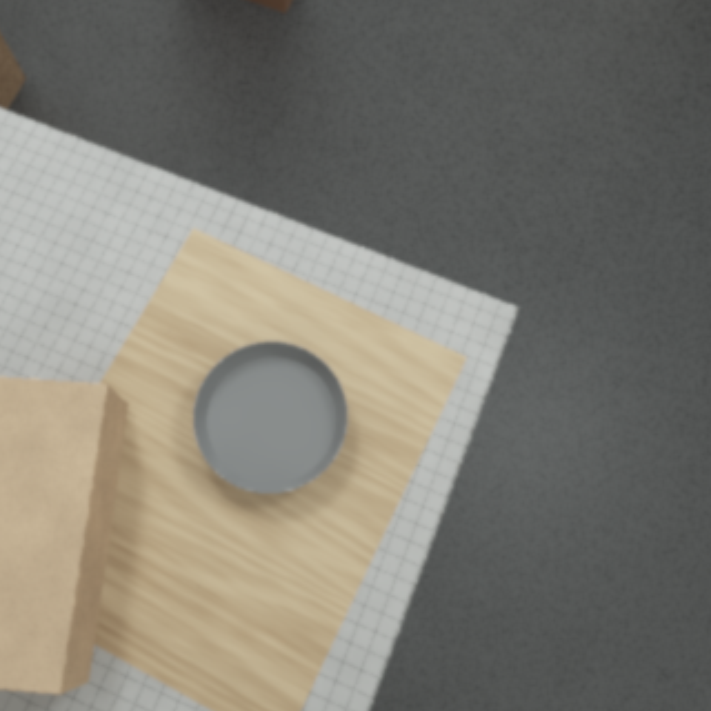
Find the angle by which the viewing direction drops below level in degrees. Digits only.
73

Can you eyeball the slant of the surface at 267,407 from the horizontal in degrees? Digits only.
0

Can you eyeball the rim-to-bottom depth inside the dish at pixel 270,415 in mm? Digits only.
16

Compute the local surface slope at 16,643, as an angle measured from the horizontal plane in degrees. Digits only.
0

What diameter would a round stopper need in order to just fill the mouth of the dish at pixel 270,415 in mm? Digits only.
138

